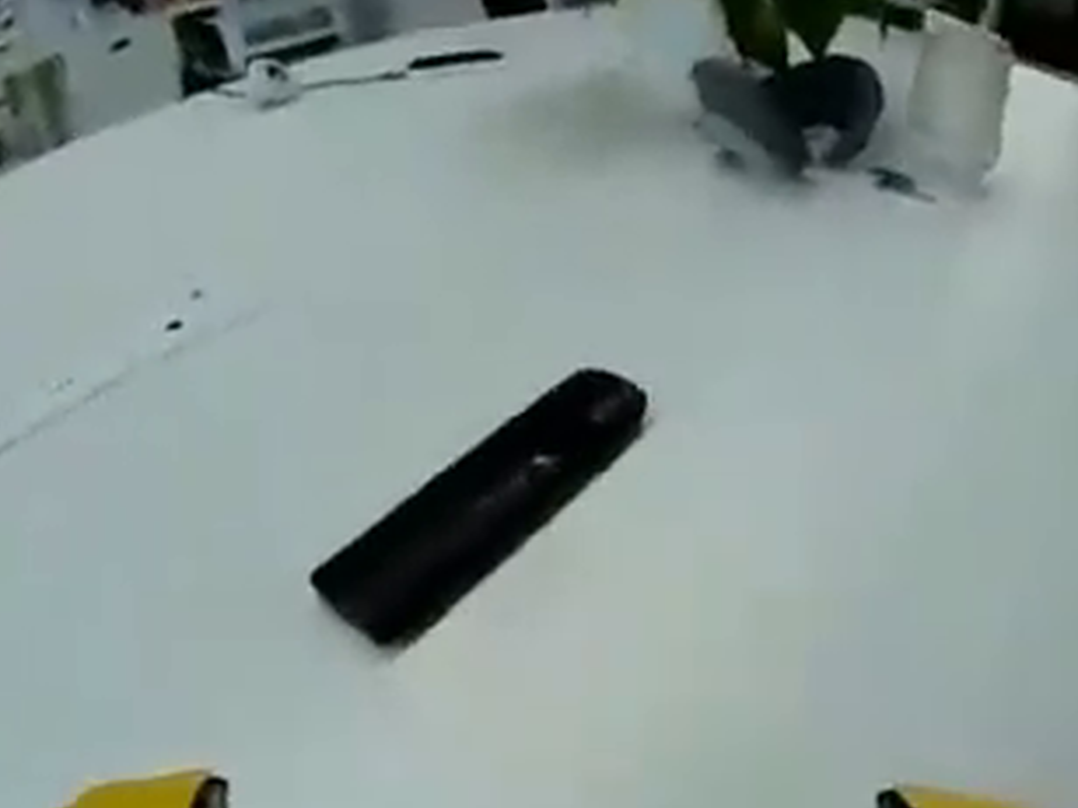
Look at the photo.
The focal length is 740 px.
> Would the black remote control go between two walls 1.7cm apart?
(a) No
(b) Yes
a
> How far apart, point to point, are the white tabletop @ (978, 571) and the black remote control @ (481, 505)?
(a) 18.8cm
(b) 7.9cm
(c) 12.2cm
a
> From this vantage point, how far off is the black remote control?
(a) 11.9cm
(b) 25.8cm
b
